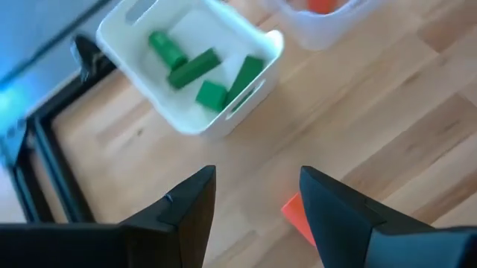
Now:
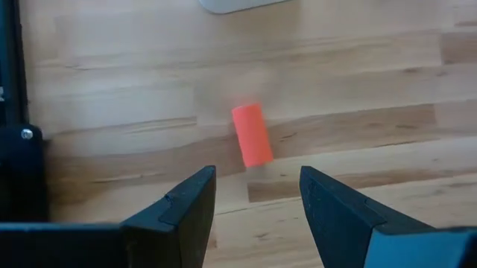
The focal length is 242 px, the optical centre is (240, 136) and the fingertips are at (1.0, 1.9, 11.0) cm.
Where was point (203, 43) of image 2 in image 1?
[227, 165]
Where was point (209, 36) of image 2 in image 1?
[229, 156]
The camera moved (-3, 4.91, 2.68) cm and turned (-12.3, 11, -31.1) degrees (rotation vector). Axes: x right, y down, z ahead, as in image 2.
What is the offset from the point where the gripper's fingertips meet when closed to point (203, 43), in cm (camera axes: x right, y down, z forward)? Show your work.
Match in image 1: (227, 165)
Lens distortion: small
With the camera's turn undone = (227, 165) rotated by (12.3, -11, 31.1) degrees = (182, 91)
Parallax in y = 91 - 43 = 48 px
Pixels from centre = 91 - 136 = -45 px
Depth = (focal length * move down - pixels from centre * move ahead) / parallax = (242 * 4.91 - (-45) * 2.68) / 48 = (1188.22 - (-120.6)) / 48 = 1308.82 / 48 = 27.3 cm
Right of the camera = (x - centre x) * depth / focal length = (203 - 240) * 27.3 / 242 = -4.2 cm
Down from the camera = (y - centre y) * depth / focal length = (43 - 136) * 27.3 / 242 = -10.5 cm
From the fingertips = (right, down, depth) - fingertips = (-4.2, -10.5, 27.3) - (1.0, 1.9, 11.0) = (-5.2, -12.4, 16.3) cm
Between the fingers? no
